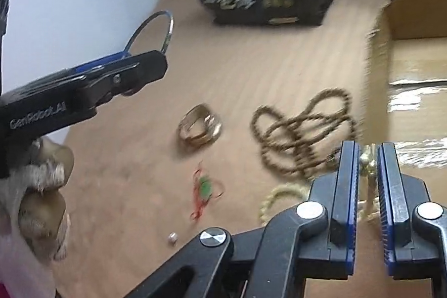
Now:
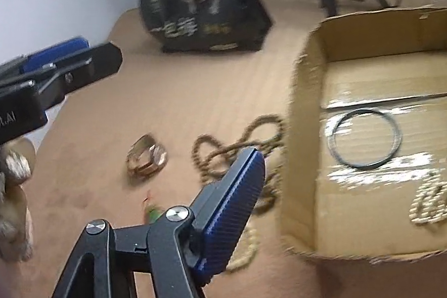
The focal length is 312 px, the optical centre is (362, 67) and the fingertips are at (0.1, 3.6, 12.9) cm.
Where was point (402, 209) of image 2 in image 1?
out of view
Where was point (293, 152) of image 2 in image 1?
[367, 127]
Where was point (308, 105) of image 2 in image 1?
[378, 80]
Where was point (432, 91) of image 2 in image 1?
out of view
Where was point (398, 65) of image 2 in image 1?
out of view
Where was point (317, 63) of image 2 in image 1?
[384, 40]
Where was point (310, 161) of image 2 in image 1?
[380, 136]
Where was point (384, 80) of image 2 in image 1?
out of view
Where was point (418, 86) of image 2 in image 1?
out of view
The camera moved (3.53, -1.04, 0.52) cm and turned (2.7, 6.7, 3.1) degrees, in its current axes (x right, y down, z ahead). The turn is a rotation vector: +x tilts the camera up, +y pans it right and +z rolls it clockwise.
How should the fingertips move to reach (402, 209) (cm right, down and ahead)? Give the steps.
Match in image 1: out of view, so can't triangulate
Estimated depth: about 24.2 cm
Right of the camera: about 3.4 cm
Down from the camera: about 11.9 cm
From the fingertips = (right, down, depth) - fingertips = (3.4, 11.9, 24.2) - (0.1, 3.6, 12.9) = (3.3, 8.3, 11.3) cm
Would closing now pinch that exact spot? no
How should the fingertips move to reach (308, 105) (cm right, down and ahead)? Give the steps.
Match in image 1: (378, 80)
Lens distortion: small
With the camera's turn undone = (378, 80) rotated by (-2.7, -6.7, -3.1) degrees = (343, 95)
Parallax in x = 343 - 308 = 35 px
Pixels from centre = 343 - 362 = -19 px
Depth = (focal length * move right - pixels from centre * move ahead) / parallax = (312 * 3.53 - (-19) * 0.52) / 35 = (1101.36 - (-9.88)) / 35 = 1111.24 / 35 = 31.7 cm
Right of the camera = (x - centre x) * depth / focal length = (308 - 362) * 31.7 / 312 = -5.5 cm
Down from the camera = (y - centre y) * depth / focal length = (105 - 67) * 31.7 / 312 = 3.9 cm
From the fingertips = (right, down, depth) - fingertips = (-5.5, 3.9, 31.7) - (0.1, 3.6, 12.9) = (-5.6, 0.3, 18.8) cm
Would closing now pinch that exact spot? no
